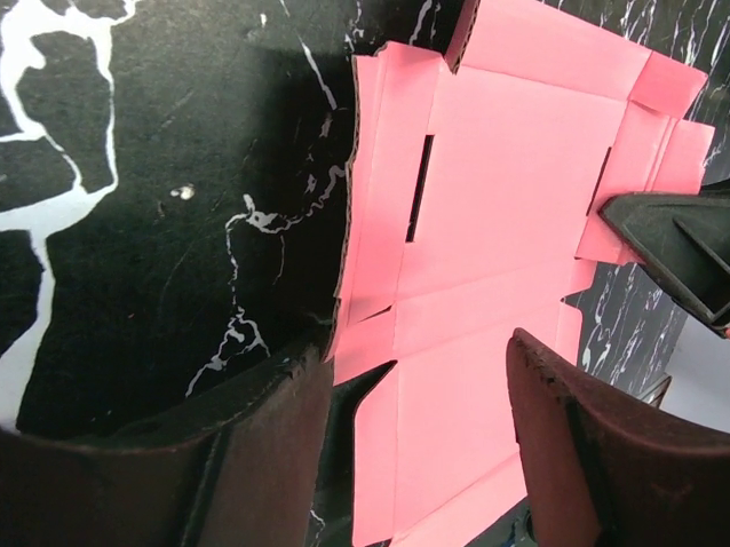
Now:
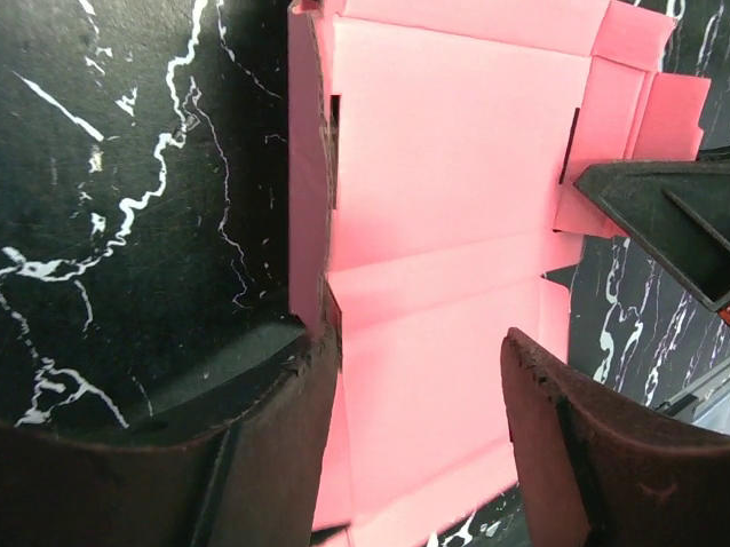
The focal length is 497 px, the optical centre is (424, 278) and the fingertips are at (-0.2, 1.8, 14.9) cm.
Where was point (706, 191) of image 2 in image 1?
[707, 221]
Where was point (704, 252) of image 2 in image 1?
[703, 272]
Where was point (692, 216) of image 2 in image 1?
[697, 242]
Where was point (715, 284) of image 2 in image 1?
[711, 300]
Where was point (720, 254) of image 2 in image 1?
[716, 274]
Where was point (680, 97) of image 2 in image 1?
[692, 141]
